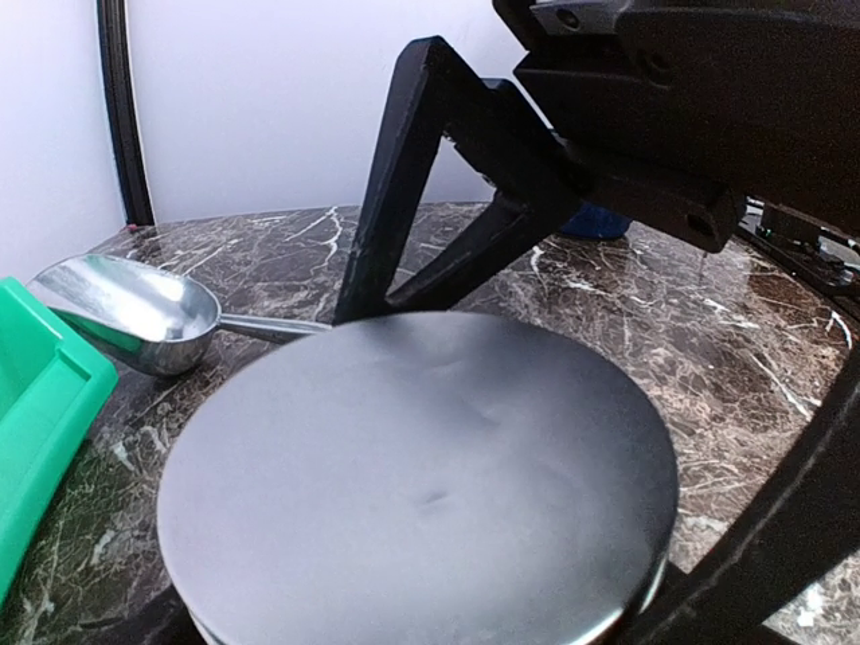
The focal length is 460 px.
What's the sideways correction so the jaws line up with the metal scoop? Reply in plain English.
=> Maybe 138 mm to the left.
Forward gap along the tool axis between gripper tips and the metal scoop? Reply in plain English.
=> Estimated 126 mm.
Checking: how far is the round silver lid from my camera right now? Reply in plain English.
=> 63 mm from the camera.
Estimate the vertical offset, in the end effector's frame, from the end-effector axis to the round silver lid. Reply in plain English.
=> It's 41 mm up.
